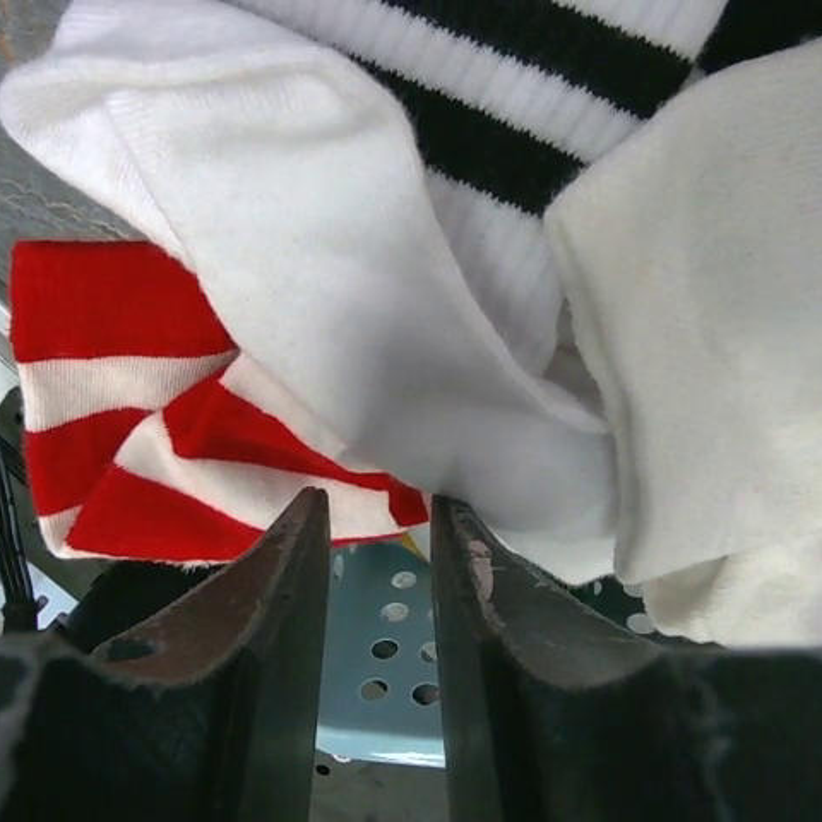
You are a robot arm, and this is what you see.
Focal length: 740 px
Input: What is the fingertip distance to the red-and-white striped sock? In inches, please.
Output: About 1.6 inches.
